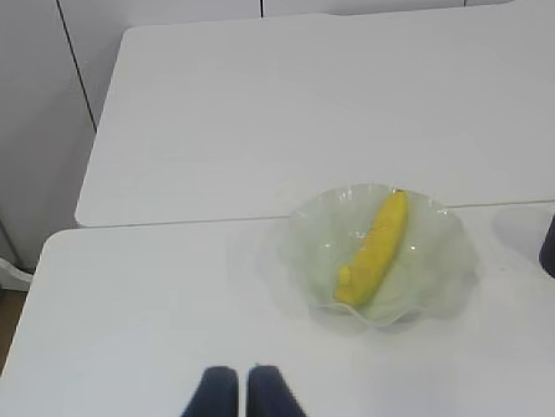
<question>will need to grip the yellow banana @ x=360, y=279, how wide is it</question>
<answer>38 mm</answer>
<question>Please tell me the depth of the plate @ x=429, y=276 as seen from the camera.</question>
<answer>707 mm</answer>
